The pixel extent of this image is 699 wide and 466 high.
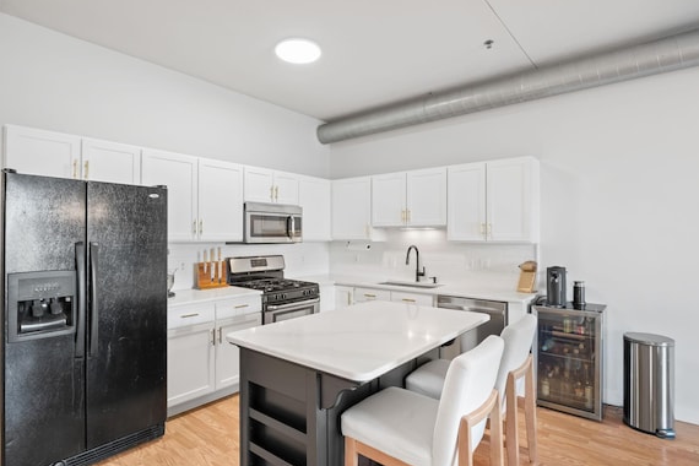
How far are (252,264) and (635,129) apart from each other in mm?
3888

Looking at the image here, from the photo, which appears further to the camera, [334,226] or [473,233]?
[334,226]

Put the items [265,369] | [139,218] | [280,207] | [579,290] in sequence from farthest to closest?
[280,207] → [579,290] → [139,218] → [265,369]

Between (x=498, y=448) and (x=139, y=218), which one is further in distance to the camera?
(x=139, y=218)

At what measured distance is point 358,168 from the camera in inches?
209

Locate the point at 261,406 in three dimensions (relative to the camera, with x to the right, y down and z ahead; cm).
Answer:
(-45, 89, 197)

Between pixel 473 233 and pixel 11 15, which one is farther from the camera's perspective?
pixel 473 233

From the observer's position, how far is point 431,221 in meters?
4.21

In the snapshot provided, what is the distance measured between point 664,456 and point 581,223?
6.17 feet

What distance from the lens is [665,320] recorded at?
10.6ft

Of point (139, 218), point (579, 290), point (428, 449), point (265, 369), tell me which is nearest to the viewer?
point (428, 449)

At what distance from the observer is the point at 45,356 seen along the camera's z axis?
7.37 ft

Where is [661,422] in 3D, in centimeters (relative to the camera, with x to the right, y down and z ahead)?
(228, 139, 287)

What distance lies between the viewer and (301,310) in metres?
4.08

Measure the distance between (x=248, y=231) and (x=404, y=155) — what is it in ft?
7.05

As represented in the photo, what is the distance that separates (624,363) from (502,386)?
1.83m

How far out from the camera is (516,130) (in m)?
4.02

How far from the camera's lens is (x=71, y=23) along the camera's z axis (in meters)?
2.96

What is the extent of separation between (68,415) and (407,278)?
3.50 meters

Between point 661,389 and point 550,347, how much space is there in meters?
0.76

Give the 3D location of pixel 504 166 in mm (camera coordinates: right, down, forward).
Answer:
(1472, -634, 3740)

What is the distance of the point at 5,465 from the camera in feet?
6.92

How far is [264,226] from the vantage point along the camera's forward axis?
13.7 ft
